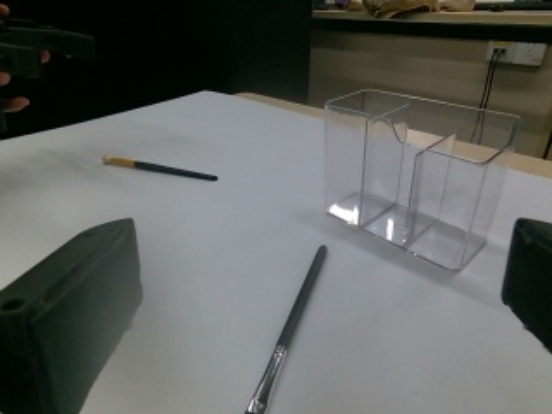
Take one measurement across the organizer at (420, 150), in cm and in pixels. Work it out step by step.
Physical span ≈ 11.4 cm
Opposite edges: (385, 241), (427, 100)
Apparent span = √((427 − 385)² + (241 − 100)²) = 147 px
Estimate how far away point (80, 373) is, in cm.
6.3
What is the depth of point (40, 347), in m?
0.053
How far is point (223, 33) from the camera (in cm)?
116.1
